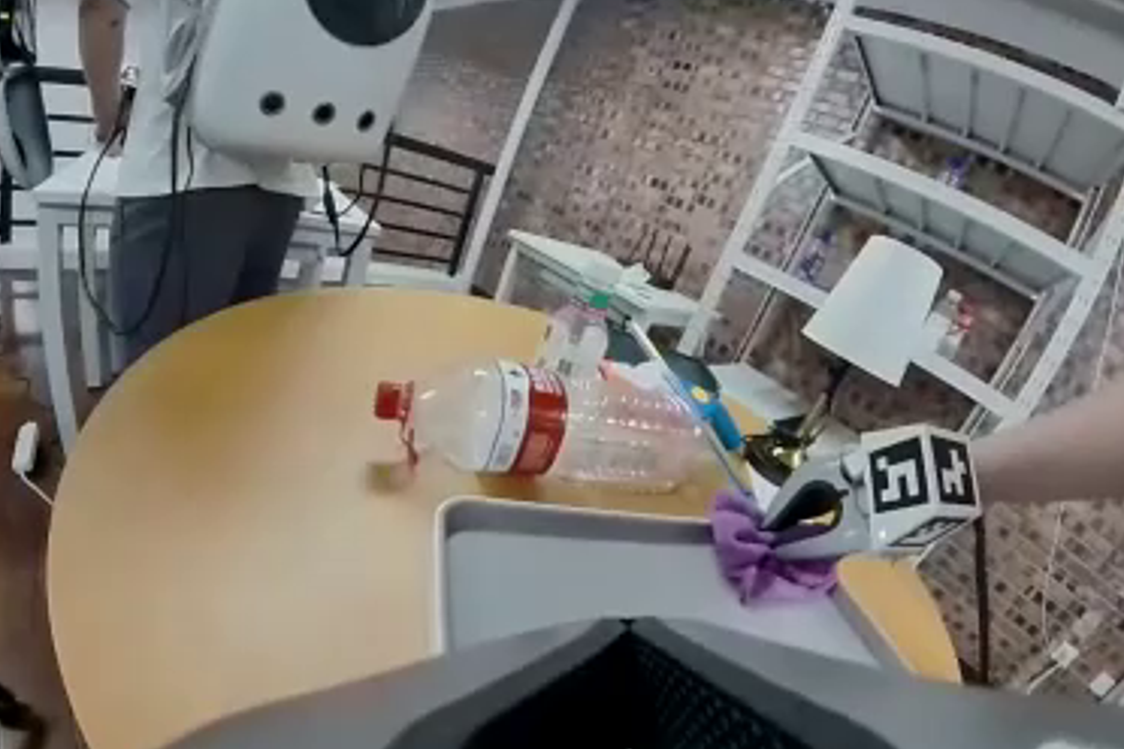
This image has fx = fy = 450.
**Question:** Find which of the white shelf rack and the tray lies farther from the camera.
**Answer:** the white shelf rack

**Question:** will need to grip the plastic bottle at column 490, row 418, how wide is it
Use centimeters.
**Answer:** approximately 9.2 cm

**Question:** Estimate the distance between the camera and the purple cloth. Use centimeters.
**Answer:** approximately 40.7 cm

